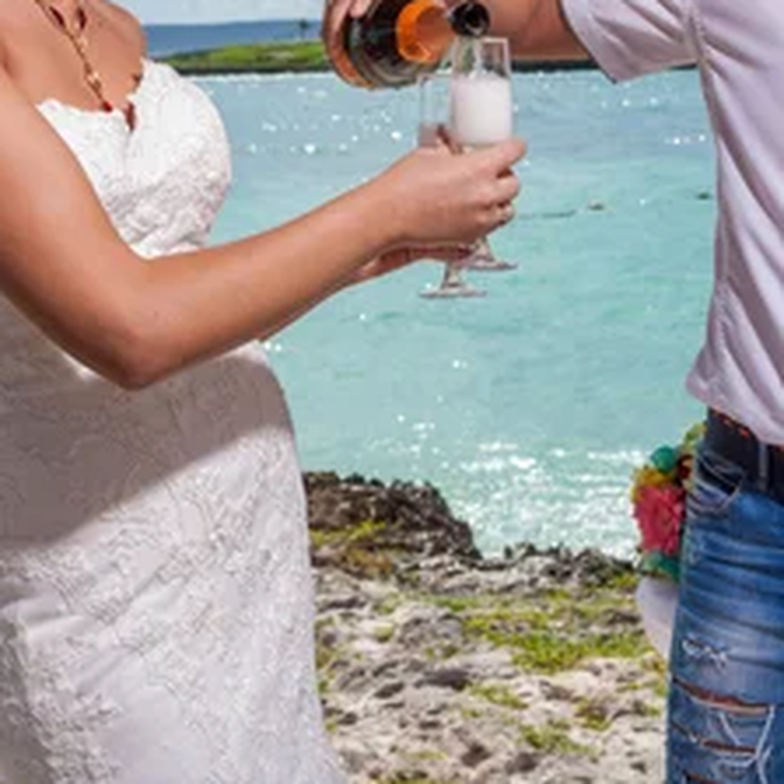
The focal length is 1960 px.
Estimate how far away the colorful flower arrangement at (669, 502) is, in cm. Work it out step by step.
Endpoints: (695, 425), (669, 580)
Real span ~ 17.8 cm
Apparent span = sqrt((695 - 669)**2 + (580 - 425)**2) = 157 px
Depth = focal length * real span / apparent span = 1960 * 17.8 / 157 = 222.2 cm
